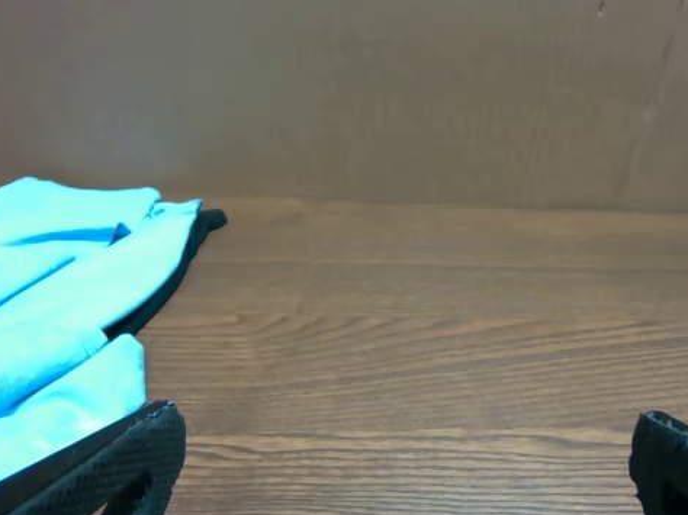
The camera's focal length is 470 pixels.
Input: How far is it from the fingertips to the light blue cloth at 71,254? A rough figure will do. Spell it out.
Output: Four hundred twenty-one millimetres
